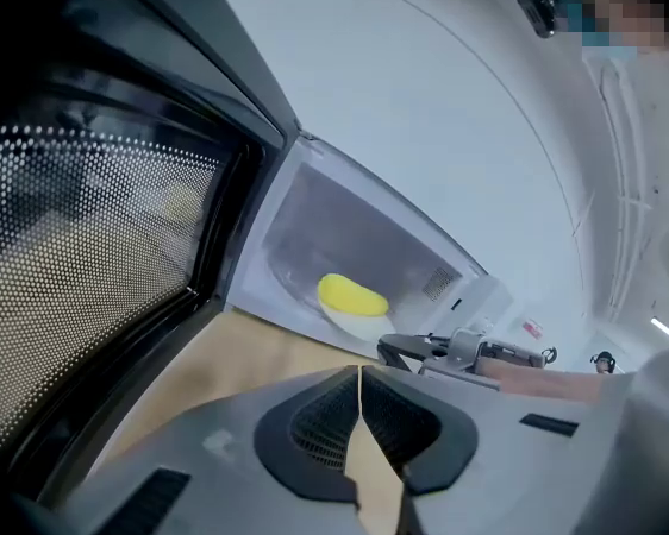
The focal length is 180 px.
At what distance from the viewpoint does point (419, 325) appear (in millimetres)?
271

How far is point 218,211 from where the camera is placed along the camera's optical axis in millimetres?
136

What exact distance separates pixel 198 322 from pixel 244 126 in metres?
0.178

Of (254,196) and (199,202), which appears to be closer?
(199,202)

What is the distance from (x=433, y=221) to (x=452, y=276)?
11.1 centimetres

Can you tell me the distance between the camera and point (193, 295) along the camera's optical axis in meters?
0.151

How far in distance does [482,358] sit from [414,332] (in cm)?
16.7

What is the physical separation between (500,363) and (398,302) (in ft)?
0.817

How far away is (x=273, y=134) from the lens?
11.6 centimetres

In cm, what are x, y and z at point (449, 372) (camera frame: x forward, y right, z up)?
(8.9, 7.2, -6.7)

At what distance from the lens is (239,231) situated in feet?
0.543

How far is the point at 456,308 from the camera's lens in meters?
0.255

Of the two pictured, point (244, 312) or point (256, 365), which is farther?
point (244, 312)

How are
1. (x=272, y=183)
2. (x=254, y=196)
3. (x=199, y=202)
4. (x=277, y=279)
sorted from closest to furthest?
(x=199, y=202), (x=254, y=196), (x=272, y=183), (x=277, y=279)

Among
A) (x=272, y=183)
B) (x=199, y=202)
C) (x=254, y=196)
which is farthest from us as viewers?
(x=272, y=183)

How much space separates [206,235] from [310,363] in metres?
0.200

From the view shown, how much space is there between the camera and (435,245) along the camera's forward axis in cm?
21.2

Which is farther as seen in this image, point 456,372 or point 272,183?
point 272,183

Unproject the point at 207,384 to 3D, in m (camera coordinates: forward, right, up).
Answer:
(0.138, -0.127, -0.111)

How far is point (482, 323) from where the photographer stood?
0.223m

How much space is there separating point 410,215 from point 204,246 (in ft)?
0.704

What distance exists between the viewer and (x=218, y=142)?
0.298 feet

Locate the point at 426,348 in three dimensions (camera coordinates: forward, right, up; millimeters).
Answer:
(159, 94, -84)
